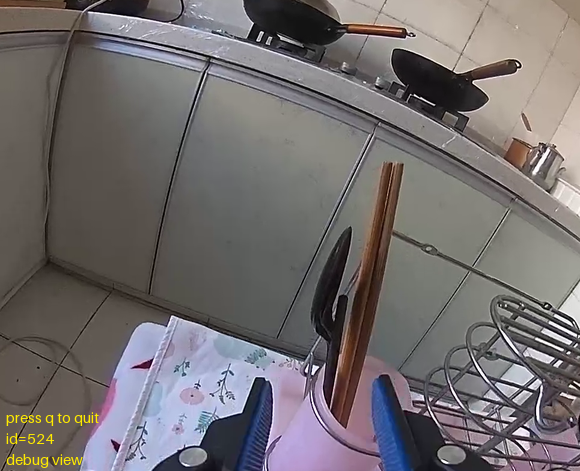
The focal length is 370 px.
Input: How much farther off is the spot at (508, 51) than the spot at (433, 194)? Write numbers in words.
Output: twelve inches
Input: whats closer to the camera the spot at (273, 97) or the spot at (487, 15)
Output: the spot at (273, 97)
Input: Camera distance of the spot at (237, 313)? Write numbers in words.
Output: forty-one inches
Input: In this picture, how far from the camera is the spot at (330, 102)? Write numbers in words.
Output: thirty-one inches
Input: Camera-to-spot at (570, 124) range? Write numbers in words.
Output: forty-five inches
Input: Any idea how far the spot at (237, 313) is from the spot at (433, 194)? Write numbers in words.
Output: twenty-five inches
